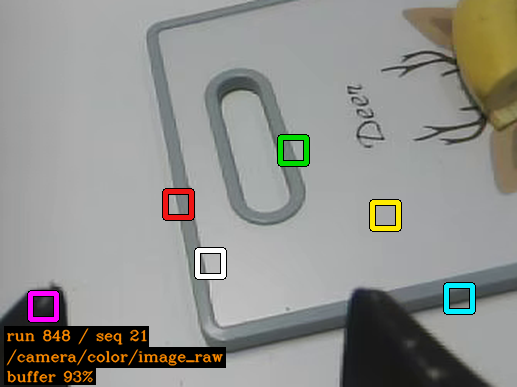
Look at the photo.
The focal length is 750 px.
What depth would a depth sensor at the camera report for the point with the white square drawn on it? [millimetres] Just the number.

367

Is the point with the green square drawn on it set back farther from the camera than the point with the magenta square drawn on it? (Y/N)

Y

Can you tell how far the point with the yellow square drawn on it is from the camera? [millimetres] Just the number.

377

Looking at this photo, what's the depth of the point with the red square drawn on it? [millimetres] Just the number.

389

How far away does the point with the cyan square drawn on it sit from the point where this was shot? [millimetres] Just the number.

356

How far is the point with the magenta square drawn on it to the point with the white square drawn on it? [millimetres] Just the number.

259

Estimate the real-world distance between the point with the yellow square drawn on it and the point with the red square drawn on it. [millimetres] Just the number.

103

